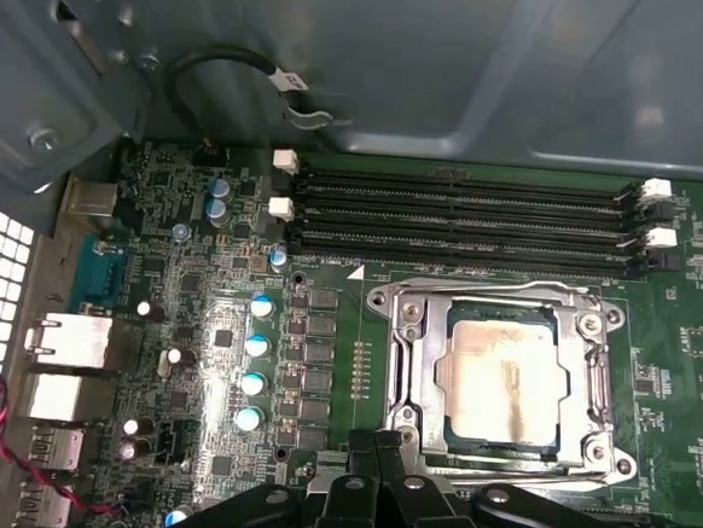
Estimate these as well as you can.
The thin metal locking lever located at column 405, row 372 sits 178 millimetres from the camera.
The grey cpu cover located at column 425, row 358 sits 179 millimetres from the camera.
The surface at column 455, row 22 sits 138 millimetres from the camera.
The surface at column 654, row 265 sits 182 millimetres from the camera.
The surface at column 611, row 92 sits 160 millimetres from the camera.
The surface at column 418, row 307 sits 183 millimetres from the camera.
